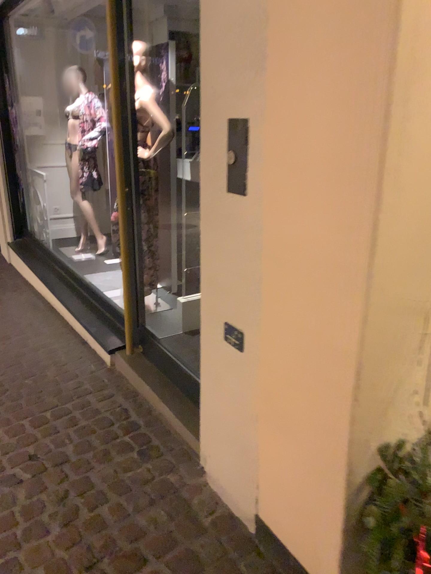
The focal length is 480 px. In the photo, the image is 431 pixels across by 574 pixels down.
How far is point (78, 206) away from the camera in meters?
4.77

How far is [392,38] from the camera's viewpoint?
0.85m

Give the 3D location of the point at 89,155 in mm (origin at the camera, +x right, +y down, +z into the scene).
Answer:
(-1204, -1217, 4586)

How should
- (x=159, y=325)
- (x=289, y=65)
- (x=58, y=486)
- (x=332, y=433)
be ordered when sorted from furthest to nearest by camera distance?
1. (x=159, y=325)
2. (x=58, y=486)
3. (x=332, y=433)
4. (x=289, y=65)

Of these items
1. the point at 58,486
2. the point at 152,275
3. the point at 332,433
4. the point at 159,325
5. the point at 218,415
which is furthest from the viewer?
the point at 159,325

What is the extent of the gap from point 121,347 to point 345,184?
211cm

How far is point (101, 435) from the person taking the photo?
2207 mm

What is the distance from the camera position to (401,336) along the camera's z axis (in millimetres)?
1076

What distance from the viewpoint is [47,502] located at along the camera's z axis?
5.97ft

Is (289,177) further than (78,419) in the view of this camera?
No

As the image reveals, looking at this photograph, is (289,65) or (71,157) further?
(71,157)

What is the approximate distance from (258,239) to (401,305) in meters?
0.44

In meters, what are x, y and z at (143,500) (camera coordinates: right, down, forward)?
(-0.27, 0.84, 1.81)

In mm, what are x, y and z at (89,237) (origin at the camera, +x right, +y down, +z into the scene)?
(-1260, -435, 4801)

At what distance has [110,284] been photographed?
3531 millimetres

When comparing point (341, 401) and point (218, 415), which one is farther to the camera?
point (218, 415)

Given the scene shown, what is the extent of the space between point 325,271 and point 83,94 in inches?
159

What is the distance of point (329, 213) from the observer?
3.47ft

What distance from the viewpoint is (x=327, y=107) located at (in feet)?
3.29

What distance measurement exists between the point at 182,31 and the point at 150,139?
1.69 ft

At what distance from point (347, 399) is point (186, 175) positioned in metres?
1.65

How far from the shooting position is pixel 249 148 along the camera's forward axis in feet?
4.31

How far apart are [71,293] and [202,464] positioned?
214 centimetres
